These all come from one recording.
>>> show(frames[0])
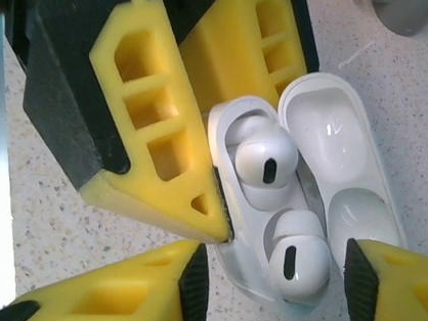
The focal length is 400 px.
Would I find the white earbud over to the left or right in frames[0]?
Right

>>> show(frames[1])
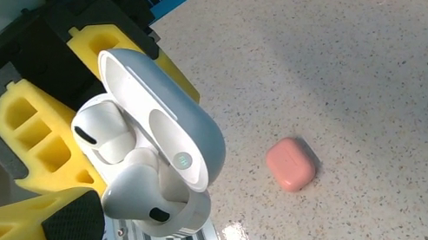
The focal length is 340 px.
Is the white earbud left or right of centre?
Left

